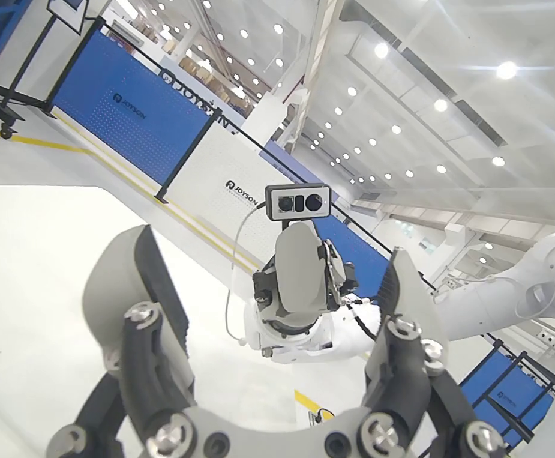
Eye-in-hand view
Question: What depth would a depth sensor at the camera report for the point at (474, 42)? (in m) Round it.
Answer: 3.5 m.

Question: Let me know the depth of the point at (476, 28). (in m) Round it.
Answer: 3.3 m.

Question: How far away does the point at (235, 96) sit from the point where this was shot? (in m) Round it.
Answer: 6.2 m.

